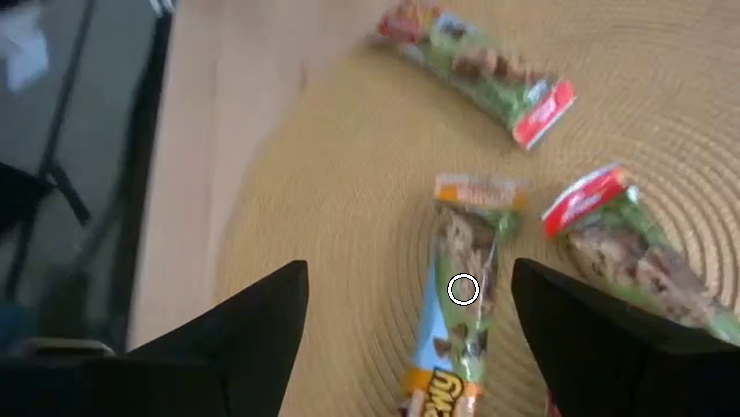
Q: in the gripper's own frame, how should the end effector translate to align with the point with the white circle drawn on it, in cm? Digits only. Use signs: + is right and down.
[2.9, 3.5]
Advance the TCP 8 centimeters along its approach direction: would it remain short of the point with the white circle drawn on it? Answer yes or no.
No
